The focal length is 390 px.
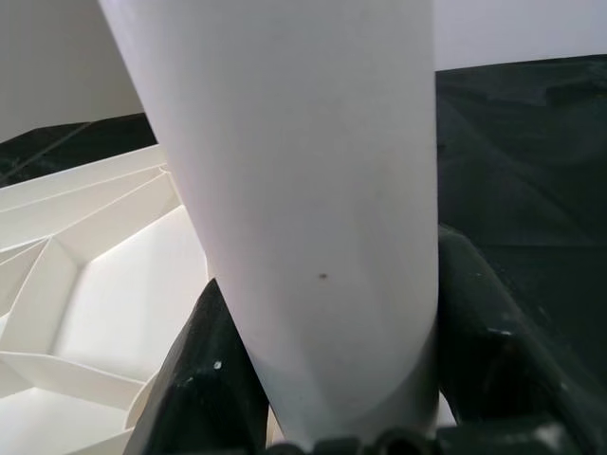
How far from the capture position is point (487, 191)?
29.0cm

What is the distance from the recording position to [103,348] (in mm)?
175

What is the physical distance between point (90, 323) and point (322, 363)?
174 millimetres

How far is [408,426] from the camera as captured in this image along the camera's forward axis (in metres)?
0.067

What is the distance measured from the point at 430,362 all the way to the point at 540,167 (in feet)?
1.060

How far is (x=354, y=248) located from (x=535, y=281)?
0.666 ft

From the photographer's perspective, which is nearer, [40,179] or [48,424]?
[48,424]

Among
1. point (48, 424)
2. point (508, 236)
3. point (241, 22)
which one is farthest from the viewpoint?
point (508, 236)

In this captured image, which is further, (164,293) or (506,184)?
(506,184)

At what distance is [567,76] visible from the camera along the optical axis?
1.287 ft

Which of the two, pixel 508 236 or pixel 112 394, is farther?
pixel 508 236

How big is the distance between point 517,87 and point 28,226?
464 millimetres

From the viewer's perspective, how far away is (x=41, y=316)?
0.198 meters

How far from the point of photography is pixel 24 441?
142 mm

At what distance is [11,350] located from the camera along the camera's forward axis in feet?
0.597

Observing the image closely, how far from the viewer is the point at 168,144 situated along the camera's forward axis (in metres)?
0.058

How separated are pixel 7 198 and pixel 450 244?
12.25 inches

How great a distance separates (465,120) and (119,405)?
0.402 meters

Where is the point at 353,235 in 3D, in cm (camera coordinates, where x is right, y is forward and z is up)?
(0.7, 5.4, -0.1)

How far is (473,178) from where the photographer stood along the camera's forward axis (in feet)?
1.003

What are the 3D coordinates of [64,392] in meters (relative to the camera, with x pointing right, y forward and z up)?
(-0.101, 0.160, -0.070)

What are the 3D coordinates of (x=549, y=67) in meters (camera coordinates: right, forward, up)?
(0.253, 0.393, 0.164)

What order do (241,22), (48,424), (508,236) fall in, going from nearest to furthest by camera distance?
1. (241,22)
2. (48,424)
3. (508,236)
